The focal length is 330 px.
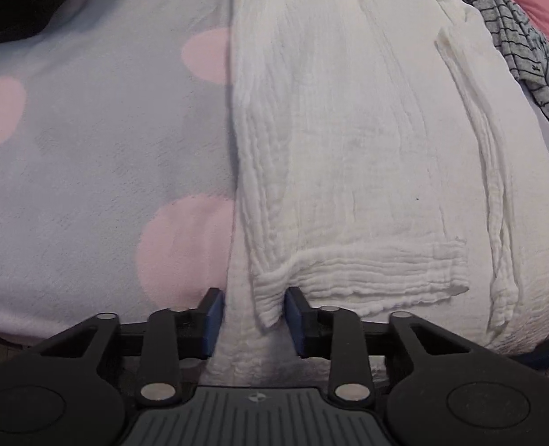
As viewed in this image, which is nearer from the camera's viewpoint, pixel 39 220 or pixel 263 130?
pixel 39 220

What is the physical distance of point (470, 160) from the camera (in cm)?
24.8

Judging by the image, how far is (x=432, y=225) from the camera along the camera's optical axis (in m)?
0.205

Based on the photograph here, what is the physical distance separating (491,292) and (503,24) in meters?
0.459

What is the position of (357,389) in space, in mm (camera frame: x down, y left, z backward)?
(36, -18, -63)

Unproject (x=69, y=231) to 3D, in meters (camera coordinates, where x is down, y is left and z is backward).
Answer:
(0.005, 0.106, -0.149)

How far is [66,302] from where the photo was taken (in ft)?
0.453

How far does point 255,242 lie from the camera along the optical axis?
0.161 metres

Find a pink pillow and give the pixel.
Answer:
[542,17]

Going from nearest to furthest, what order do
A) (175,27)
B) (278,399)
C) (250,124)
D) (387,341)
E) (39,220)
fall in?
(278,399) → (387,341) → (39,220) → (250,124) → (175,27)

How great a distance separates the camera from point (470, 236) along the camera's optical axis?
0.710 feet

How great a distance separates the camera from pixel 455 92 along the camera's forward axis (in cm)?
29.1

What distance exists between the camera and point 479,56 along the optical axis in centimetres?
29.8

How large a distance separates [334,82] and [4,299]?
0.258 meters

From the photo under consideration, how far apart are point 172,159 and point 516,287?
25.9 cm

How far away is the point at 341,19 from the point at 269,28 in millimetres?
92

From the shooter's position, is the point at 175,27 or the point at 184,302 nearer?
the point at 184,302

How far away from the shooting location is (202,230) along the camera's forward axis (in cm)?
17.0
